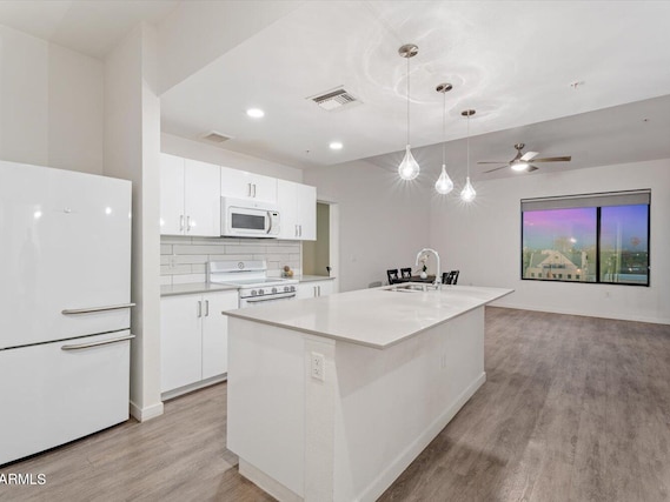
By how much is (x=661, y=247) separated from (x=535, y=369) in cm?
443

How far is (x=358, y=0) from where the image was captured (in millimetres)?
1784

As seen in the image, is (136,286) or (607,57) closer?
(607,57)

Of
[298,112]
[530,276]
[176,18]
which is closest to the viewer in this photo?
[176,18]

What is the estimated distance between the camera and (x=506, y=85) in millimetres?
2555

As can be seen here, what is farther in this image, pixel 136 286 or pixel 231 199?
pixel 231 199

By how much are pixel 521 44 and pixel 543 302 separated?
658 centimetres

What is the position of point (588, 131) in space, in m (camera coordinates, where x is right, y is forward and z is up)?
(3.29, 4.62, 1.56)

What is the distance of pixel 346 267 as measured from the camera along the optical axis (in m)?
6.13

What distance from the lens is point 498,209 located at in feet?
25.9

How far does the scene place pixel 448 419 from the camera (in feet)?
8.64

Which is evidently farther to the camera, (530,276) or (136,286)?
(530,276)

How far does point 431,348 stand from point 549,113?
2.27m

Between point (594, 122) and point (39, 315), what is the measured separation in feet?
18.8

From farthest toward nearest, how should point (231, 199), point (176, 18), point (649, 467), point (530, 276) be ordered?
point (530, 276), point (231, 199), point (176, 18), point (649, 467)

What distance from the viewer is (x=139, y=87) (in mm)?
2709

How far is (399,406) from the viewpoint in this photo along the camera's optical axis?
2.05m

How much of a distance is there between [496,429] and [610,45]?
101 inches

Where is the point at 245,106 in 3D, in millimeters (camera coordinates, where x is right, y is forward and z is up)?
(-753, 2989, 1217)

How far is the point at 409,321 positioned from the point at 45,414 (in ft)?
7.59

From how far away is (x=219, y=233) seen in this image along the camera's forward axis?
376 centimetres

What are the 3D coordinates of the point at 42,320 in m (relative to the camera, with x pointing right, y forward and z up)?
(-1.81, 2.21, -0.43)

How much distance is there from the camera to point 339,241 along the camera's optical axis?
5.95 metres
